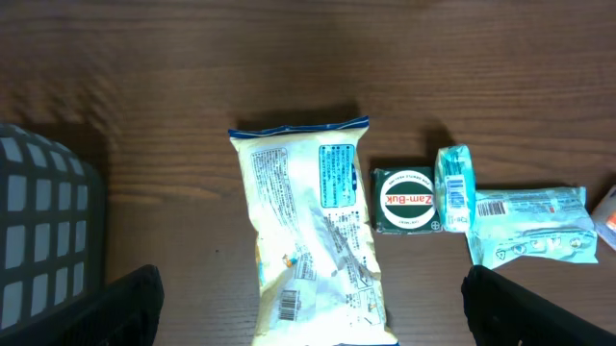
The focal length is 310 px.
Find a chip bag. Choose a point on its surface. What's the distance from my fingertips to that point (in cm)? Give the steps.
Where the fingertips would meet: pixel (307, 284), depth: about 9.5 cm
Chip bag: pixel (321, 307), depth: about 27.1 cm
Ahead = object depth - fingertip depth = 27.1 - 9.5 = 17.6 cm
Right of the fingertips: about 1.1 cm
Down from the fingertips: about 8.2 cm
Distance = sqrt(ahead^2 + right^2 + down^2) = sqrt(17.6^2 + 1.1^2 + 8.2^2) = 19.4 cm
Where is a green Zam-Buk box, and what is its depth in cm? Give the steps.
Location: (405, 210)
Opposite edges: (404, 168), (408, 233)
Size in the image = sqrt((408 - 404)^2 + (233 - 168)^2) = 65 px
Actual size: about 6.1 cm
Depth = focal length * actual size / size in the image = 310 * 6.1 / 65 = 29.1 cm
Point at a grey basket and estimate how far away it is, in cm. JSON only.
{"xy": [52, 190], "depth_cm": 23.4}
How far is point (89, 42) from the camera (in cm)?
34.3
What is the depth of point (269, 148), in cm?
29.0
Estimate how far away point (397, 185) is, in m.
0.298
